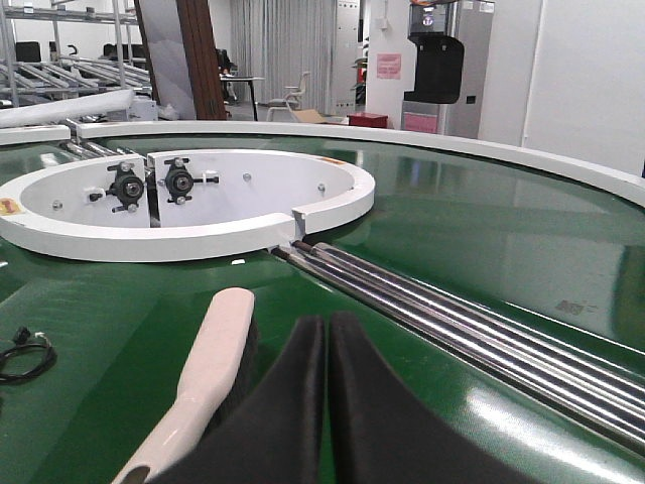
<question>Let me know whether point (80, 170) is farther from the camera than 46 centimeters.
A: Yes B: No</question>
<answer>A</answer>
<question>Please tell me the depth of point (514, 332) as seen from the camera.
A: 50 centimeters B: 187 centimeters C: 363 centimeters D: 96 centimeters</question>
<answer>A</answer>
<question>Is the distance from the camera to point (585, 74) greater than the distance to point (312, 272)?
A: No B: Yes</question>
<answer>B</answer>
